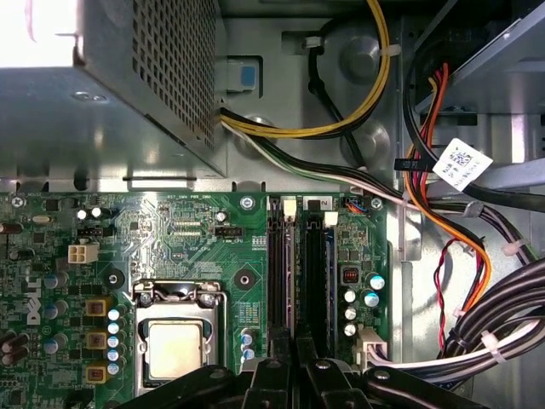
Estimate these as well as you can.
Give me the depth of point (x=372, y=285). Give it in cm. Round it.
~18cm.
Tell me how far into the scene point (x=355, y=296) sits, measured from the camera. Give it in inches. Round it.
~7in.
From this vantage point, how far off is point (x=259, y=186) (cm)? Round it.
~20cm.
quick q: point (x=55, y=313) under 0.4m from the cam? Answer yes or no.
Yes.
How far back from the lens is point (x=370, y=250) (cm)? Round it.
~19cm.
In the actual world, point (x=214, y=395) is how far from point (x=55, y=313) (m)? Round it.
~0.13m.
